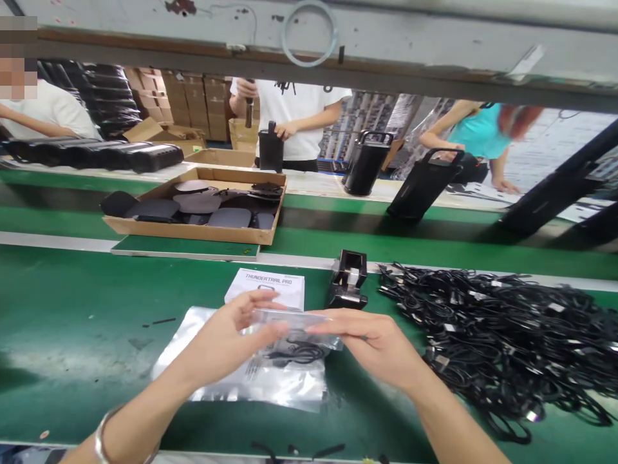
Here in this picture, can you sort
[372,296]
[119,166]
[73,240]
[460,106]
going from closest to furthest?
1. [372,296]
2. [73,240]
3. [119,166]
4. [460,106]

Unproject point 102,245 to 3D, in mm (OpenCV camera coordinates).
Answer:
(-453, 39, 410)

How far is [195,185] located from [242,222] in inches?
13.19

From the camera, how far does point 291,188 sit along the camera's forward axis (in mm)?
808

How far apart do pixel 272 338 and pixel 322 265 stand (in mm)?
269

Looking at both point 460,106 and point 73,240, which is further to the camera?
point 460,106

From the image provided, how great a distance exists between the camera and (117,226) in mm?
385

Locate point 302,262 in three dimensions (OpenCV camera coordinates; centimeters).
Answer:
(-1.6, 8.9, 44.6)

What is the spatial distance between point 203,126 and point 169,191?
4608mm

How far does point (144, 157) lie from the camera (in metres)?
0.728

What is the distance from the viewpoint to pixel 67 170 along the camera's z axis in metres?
0.710

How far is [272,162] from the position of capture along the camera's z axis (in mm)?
855

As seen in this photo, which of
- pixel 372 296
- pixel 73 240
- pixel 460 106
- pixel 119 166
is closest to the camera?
pixel 372 296

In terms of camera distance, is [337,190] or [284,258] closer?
[284,258]

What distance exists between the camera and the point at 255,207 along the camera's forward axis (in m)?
0.485

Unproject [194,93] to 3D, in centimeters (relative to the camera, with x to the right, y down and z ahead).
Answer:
(-192.8, -310.1, 325.3)

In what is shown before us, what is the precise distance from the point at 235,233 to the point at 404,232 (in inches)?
24.85

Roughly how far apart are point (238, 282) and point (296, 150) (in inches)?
32.77

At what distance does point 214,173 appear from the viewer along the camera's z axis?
0.724 metres

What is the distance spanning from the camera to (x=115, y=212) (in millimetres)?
410

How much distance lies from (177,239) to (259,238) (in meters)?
0.179

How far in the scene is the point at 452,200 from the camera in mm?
922
